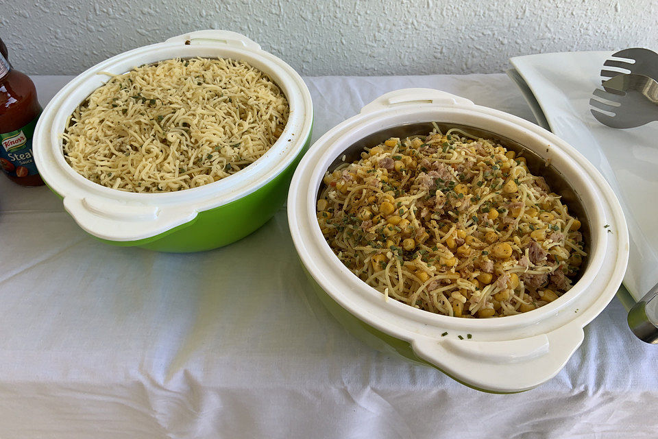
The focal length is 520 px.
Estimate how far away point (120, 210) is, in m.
0.465
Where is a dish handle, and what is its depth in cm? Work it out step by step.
Position in the image: (502, 358)
Edge pixels: (419, 357), (573, 352)
Apparent size = sqrt((573 - 419)^2 + (357 - 352)^2) = 154 px
Real size ≈ 11.2 cm
Depth = focal length * real size / apparent size = 520 * 11.2 / 154 = 37.8 cm
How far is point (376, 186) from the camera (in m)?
0.499
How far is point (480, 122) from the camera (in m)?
0.557
